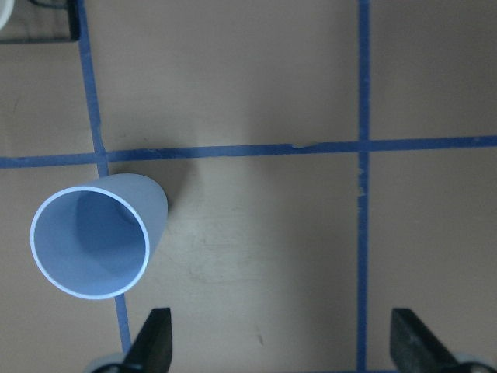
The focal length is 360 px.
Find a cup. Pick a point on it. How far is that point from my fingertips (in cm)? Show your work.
Where the fingertips would meet: pixel (278, 317), depth ≈ 16.0 cm
Cup: pixel (95, 233), depth ≈ 30.5 cm
Ahead = object depth - fingertip depth = 30.5 - 16.0 = 14.5 cm
Right of the fingertips ≈ -14.4 cm
Down from the fingertips ≈ -1.9 cm
Total distance = sqrt(ahead^2 + right^2 + down^2) = sqrt(14.5^2 + (-14.4)^2 + (-1.9)^2) = 20.5 cm
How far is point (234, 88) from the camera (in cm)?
31.4
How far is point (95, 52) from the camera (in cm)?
30.8
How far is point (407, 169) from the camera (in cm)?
32.8
